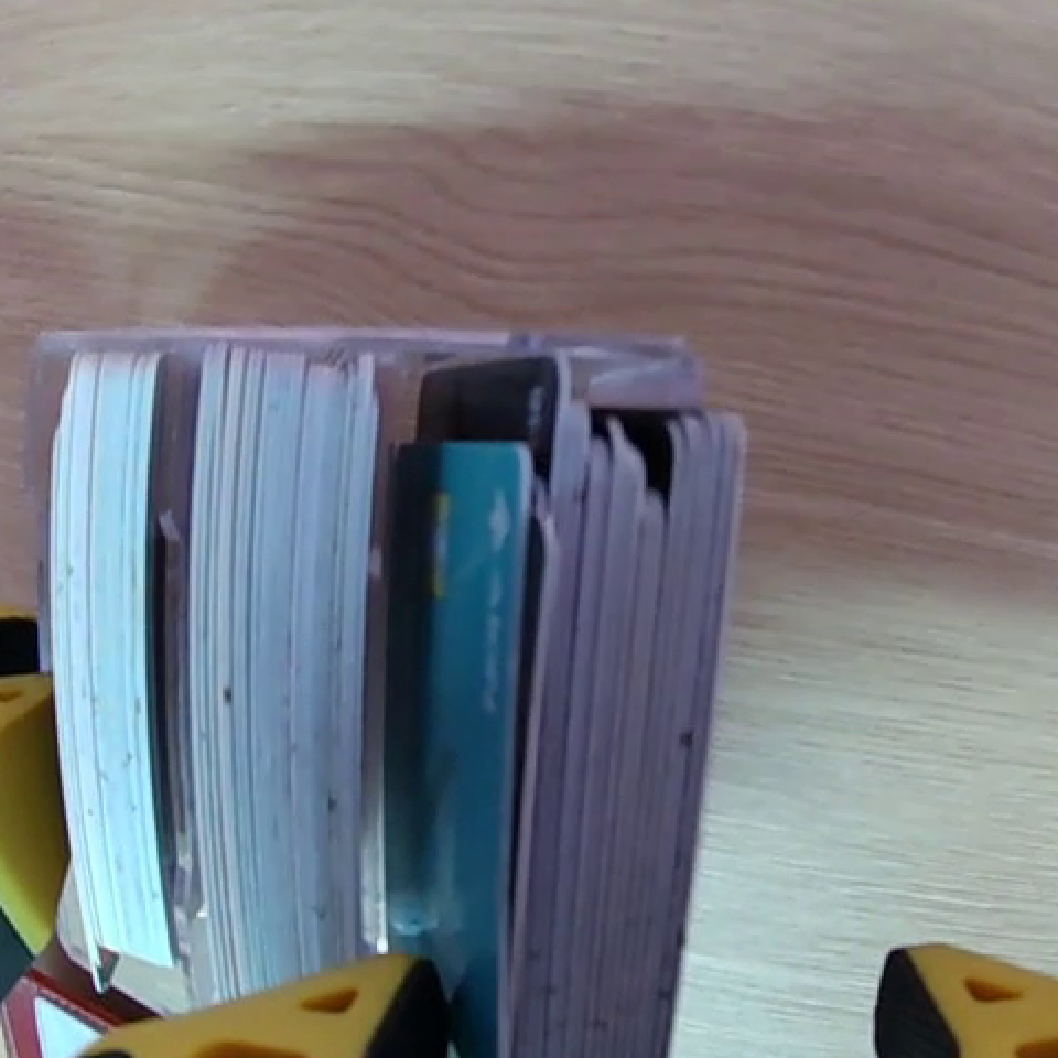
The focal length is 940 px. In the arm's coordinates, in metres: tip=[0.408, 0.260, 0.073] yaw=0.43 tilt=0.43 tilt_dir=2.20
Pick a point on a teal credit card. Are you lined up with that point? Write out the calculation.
Teal credit card: at (457, 589)
Going straight down, the gripper lands at: (668, 996)
Offset right in the picture ≈ -0.019 m
Offset up in the picture ≈ 0.045 m
Picture right, in the arm's axes = (cos(yaw), sin(yaw)) = (cos(0.43), sin(0.43)) = (0.909, 0.417)
Picture up, in the arm's axes = (-sin(yaw), cos(yaw)) = (-0.417, 0.909)
Move = offset right × picture right + offset up × picture up = -0.019 × (0.909, 0.417) + 0.045 × (-0.417, 0.909) = (-0.036, 0.033) m
Goal = tip + move = (0.408, 0.260) + (-0.036, 0.033) = (0.372, 0.293) m
Distance to move = √((-0.036)² + 0.033²) = 0.049 m
Lined up (within 0.02 m)? 0.049 ≥ 0.02, so no
